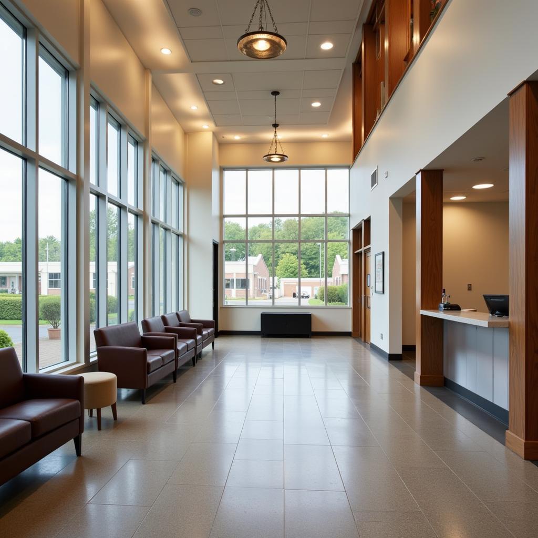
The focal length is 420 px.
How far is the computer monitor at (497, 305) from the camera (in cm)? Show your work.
Endpoints: (483, 297), (509, 297)
True size ~ 27.3 cm
Apparent size = 509 - 483 = 26 px
Distance = focal length * true size / apparent size = 420 * 27.3 / 26 = 441.0 cm
